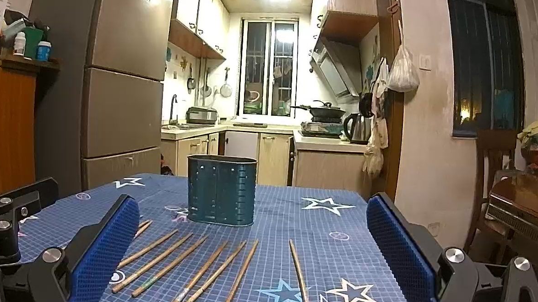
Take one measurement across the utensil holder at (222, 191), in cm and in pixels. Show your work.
True size ≈ 14.5 cm
Opposite edges: (187, 188), (255, 192)
Apparent size = √((255 − 187)² + (192 − 188)²) = 68 px
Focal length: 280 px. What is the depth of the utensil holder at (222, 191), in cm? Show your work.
Distance from the camera = focal length × true size / apparent size = 280 × 14.5 / 68 = 59.7 cm
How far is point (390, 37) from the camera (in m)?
1.465
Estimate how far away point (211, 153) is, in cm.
266.8
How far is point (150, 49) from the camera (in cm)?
130.7
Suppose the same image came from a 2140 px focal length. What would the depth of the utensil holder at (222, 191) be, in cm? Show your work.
Distance from the camera = focal length × true size / apparent size = 2140 × 14.5 / 68 = 456.3 cm
